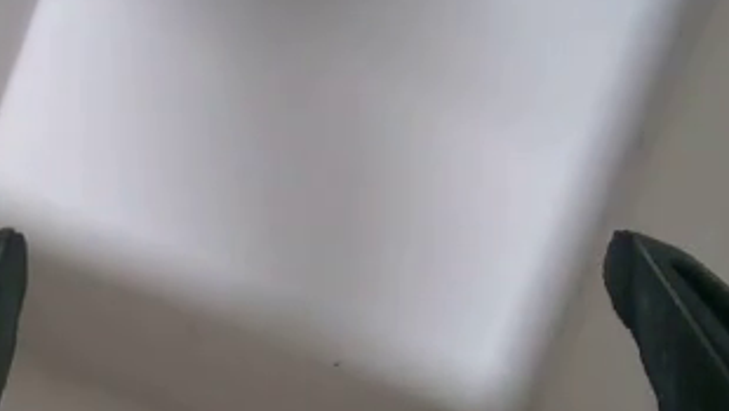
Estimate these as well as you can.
The surface at (403, 334) from the surface at (43, 250), distance, in cm? A rough figure will do. Reply in plain English.
20cm or so.
From this vantage point, how far off is the surface at (43, 250), in cm? A rough figure will do. Reply in plain English.
Close to 39cm.
Tell me the distance between the surface at (123, 196) and the surface at (473, 315). Use cm. A rough figure will do. Reply in plain English.
Approximately 20cm.
What is the direct line distance between the surface at (99, 111) and the surface at (285, 92), in cm? A rough figure will do. Reply in plain English.
10cm or so.
Find the depth of the surface at (123, 196). Use cm. A rough figure will do. Reply in plain English.
I'd say 41cm.
Looking at this photo, what's the depth of the surface at (403, 334), in cm? A rough figure will do. Reply in plain English.
That's 42cm.
How far away from the viewer does the surface at (285, 92) sit, in cm? A rough figure will do. Reply in plain English.
The depth is 42cm.
